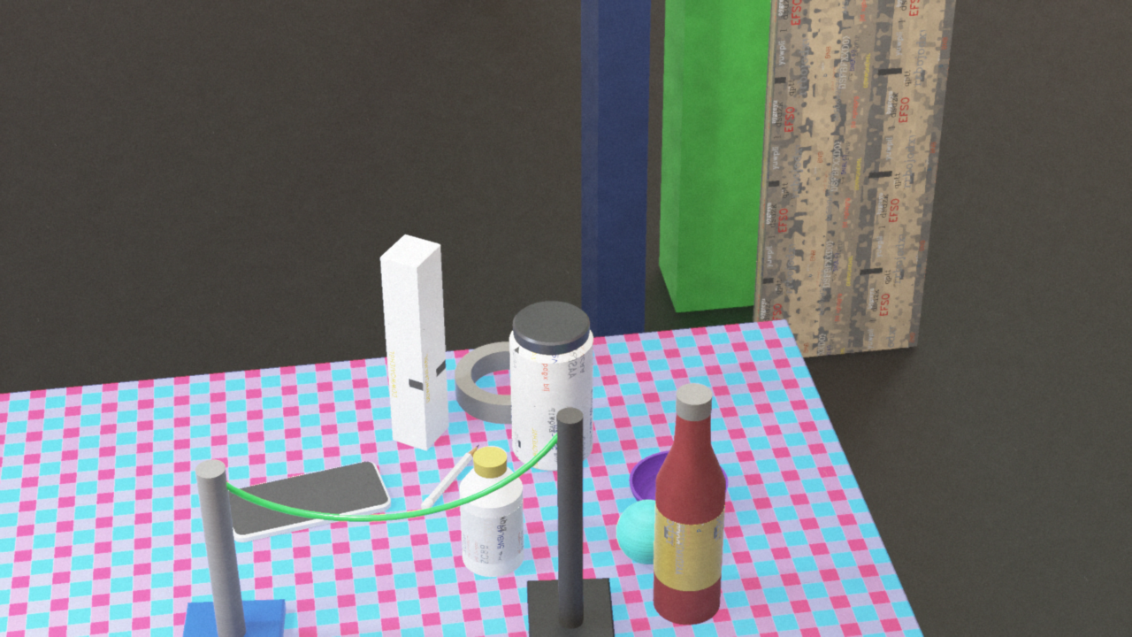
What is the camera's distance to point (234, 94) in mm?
4382

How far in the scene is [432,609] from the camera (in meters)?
1.82

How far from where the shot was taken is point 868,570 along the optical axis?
1860 millimetres

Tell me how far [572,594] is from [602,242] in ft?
5.16

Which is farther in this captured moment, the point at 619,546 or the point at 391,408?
the point at 391,408

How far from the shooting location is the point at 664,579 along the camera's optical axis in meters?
1.78

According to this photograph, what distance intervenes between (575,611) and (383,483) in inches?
10.99

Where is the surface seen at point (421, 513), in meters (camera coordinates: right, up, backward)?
(-0.121, -0.163, -1.707)

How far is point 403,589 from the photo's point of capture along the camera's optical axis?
184.1 centimetres

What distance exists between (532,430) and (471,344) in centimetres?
166.9

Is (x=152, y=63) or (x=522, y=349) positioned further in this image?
(x=152, y=63)

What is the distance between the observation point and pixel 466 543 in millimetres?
1848

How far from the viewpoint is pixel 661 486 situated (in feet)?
5.70

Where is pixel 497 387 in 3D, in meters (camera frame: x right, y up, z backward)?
(-0.070, -0.070, -2.093)

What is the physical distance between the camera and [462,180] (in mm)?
4081

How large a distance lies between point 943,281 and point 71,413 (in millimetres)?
2090
